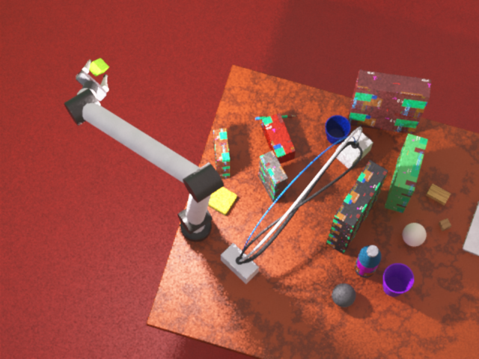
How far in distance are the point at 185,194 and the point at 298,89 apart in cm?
87.8

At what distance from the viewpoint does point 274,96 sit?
3.36m

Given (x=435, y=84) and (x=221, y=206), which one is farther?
(x=435, y=84)

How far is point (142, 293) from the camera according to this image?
13.048 feet

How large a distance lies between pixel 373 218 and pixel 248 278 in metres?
0.41

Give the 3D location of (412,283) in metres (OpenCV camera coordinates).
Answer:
(0.473, 0.283, 3.074)

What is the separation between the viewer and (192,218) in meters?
3.02

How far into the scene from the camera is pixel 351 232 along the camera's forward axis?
117.92 inches

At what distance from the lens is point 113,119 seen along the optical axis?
2801 millimetres

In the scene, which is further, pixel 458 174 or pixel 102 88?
pixel 458 174

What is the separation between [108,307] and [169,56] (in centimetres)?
98.6

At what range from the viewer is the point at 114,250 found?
4025mm

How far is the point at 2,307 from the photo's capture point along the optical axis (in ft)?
12.99

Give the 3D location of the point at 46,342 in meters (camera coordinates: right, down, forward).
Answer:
(-0.672, 0.567, 3.921)

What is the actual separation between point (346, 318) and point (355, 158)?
0.46 m

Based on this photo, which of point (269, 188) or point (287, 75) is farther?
point (287, 75)

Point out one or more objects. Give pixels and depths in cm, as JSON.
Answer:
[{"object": "box", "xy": [272, 176], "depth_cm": 309.0}]

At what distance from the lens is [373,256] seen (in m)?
3.02
